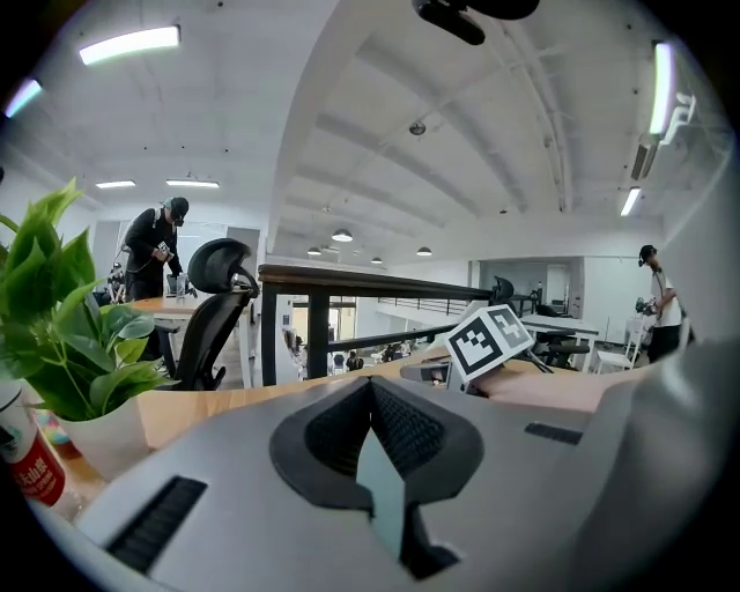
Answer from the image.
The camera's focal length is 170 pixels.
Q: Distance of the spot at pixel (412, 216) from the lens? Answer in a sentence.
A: Along the camera's viewing axis, the spot at pixel (412, 216) is 5.691 m out.
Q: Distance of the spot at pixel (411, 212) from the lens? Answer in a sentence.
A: Along the camera's viewing axis, the spot at pixel (411, 212) is 5.301 m out.
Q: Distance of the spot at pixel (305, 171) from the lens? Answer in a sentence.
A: Along the camera's viewing axis, the spot at pixel (305, 171) is 3.518 m out.
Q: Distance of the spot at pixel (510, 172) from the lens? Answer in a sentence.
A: Along the camera's viewing axis, the spot at pixel (510, 172) is 2.646 m out.
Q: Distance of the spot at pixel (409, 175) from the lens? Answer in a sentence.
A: Along the camera's viewing axis, the spot at pixel (409, 175) is 3.627 m out.
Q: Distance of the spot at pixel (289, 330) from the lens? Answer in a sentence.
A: Along the camera's viewing axis, the spot at pixel (289, 330) is 7.434 m out.
